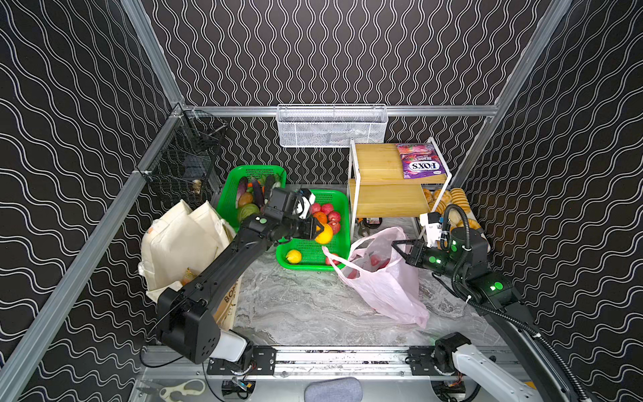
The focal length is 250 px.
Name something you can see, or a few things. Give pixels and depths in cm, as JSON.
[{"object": "white wooden two-tier shelf", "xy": [385, 181], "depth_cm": 79.0}, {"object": "purple eggplant", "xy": [242, 186], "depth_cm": 117.5}, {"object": "purple Fox's berries candy bag", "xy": [419, 160], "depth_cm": 79.8}]
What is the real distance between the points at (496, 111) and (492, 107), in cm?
2.6
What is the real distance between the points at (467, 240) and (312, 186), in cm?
86.8
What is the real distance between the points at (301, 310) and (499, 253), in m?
0.771
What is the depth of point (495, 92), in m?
0.914
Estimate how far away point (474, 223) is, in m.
1.053
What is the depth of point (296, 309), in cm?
86.3
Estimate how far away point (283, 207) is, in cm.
60.7
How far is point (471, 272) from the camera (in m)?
0.517
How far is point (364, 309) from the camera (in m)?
0.863
